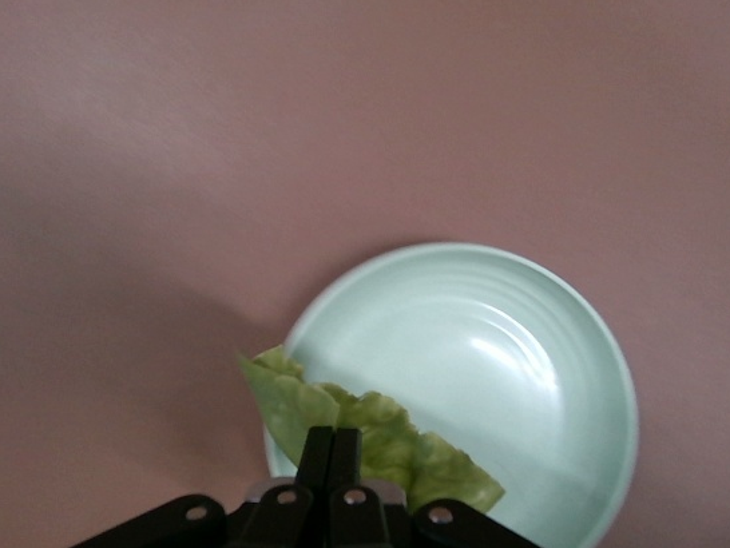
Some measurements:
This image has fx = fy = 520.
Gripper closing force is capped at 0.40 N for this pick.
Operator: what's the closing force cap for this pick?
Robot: The closing force is capped at 0.40 N.
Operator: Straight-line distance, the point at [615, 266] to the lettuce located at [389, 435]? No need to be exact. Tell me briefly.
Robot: The distance of the point at [615, 266] from the lettuce located at [389, 435] is about 20 cm.
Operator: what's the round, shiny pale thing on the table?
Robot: It's a pale mint-green plate.
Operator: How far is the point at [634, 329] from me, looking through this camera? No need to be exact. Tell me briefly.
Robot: Along the camera's viewing axis, the point at [634, 329] is 30 cm out.
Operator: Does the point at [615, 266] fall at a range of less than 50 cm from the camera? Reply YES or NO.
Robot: YES.
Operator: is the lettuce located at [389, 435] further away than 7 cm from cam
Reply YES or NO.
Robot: YES.
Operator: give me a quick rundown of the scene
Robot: A light green plate sits on a plain pinkish-brown surface, with a piece of leafy lettuce at its lower left edge. The black gripper fingers are at the bottom, right by the leaf. The rest of the surface is empty apart from some shadows.
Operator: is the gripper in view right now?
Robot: Yes, the black gripper is visible at the bottom of the image.
